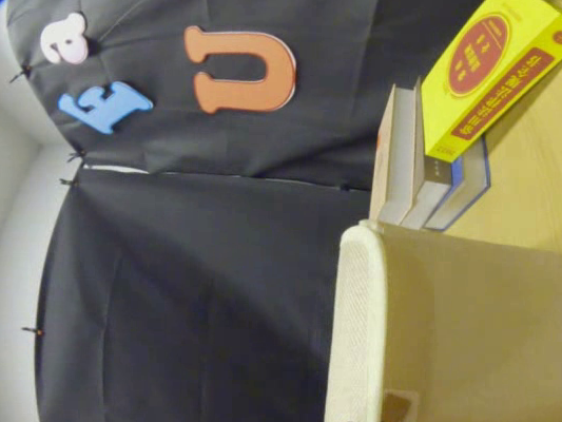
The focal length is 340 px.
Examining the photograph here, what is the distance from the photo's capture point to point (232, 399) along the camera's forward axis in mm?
919

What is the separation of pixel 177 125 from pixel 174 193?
309 millimetres

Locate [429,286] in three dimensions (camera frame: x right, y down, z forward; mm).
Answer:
(74, 42, 154)

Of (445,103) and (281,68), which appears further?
(281,68)

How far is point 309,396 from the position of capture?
0.882m

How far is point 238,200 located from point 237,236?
5.69 inches

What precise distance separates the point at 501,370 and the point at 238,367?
97.9cm

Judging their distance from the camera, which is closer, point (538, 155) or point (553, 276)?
point (553, 276)

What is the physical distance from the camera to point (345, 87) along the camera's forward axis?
2.594 feet

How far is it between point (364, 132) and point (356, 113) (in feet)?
0.265

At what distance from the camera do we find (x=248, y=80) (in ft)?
2.813

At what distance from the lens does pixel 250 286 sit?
105.7 centimetres

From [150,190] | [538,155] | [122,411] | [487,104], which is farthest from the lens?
[150,190]

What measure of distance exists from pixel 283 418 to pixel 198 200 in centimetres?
88.5

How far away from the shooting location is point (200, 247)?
115.0 cm

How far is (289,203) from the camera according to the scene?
1128 mm

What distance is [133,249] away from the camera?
3.986ft

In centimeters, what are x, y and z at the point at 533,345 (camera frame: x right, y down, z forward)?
(14.2, 8.5, 14.0)

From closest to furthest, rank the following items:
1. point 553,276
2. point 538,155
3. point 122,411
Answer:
point 553,276 < point 538,155 < point 122,411

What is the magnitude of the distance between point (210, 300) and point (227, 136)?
1.976 ft

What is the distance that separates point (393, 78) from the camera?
72.0 cm

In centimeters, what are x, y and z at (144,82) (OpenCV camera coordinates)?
(-45.6, -47.7, 93.5)

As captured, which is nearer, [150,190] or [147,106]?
[147,106]
